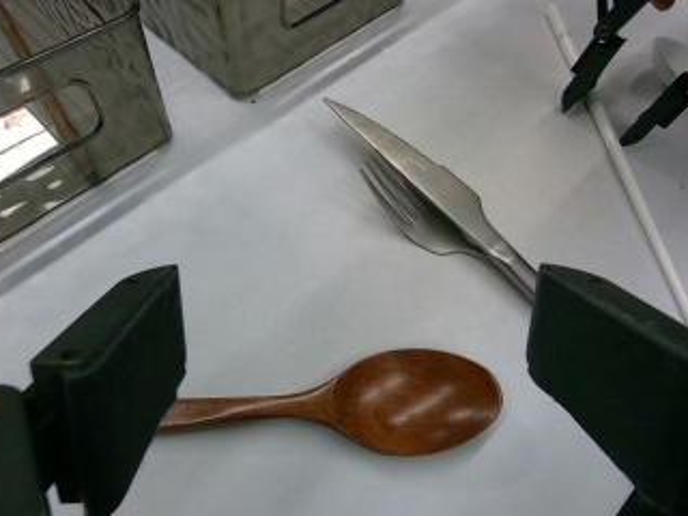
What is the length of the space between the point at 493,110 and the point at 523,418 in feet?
0.58

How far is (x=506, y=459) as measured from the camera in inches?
7.47

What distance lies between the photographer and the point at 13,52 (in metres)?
0.27

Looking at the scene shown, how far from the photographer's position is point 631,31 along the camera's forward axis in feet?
1.09

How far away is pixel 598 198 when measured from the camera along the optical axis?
0.26 metres

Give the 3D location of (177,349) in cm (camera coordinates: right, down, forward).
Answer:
(-3.4, 1.8, 9.3)

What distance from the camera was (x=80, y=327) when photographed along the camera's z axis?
2.84 inches

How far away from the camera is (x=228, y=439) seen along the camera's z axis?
18.4 cm

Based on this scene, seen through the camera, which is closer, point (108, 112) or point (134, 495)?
point (134, 495)

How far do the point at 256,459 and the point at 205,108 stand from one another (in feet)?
0.63

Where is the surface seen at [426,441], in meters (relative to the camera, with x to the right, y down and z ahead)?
(0.032, 0.071, 0.180)

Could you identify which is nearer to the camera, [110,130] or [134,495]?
[134,495]

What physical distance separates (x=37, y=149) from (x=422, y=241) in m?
0.21

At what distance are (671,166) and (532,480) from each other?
19.8 cm

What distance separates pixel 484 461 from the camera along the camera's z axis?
0.19m

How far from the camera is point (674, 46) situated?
303 millimetres

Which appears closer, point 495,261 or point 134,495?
point 134,495
